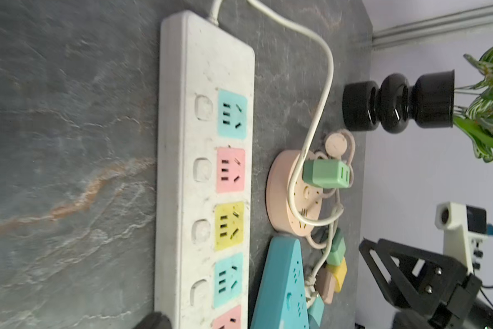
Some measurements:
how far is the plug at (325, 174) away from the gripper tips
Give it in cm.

Distance is 23.6cm.

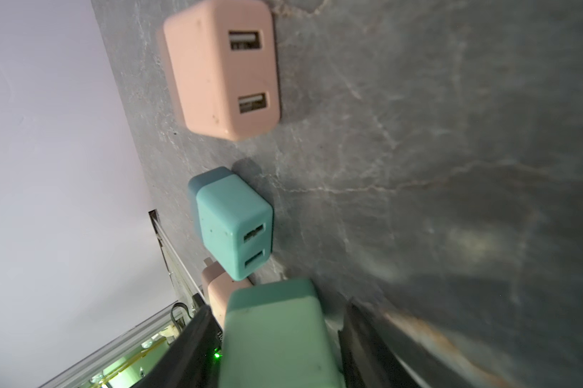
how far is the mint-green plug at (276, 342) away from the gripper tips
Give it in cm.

Distance is 0.9cm.

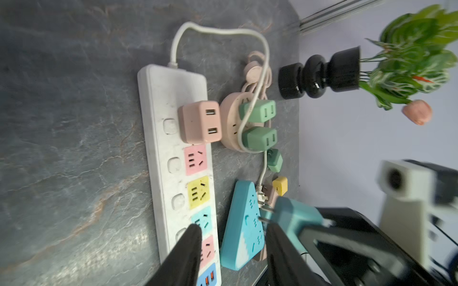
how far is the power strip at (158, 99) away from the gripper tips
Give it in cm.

Distance is 13.7cm.

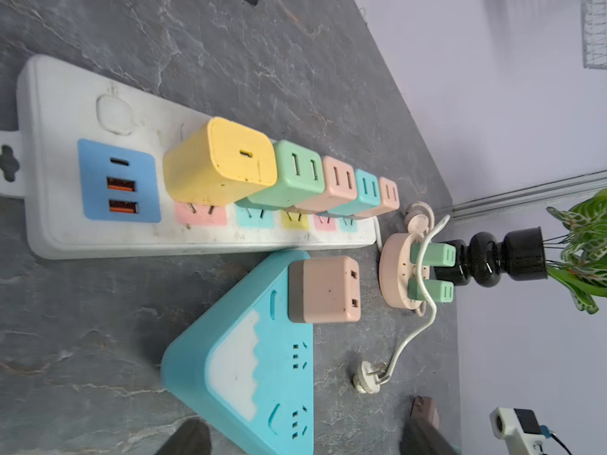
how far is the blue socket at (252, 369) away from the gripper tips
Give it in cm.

Distance is 8.1cm.

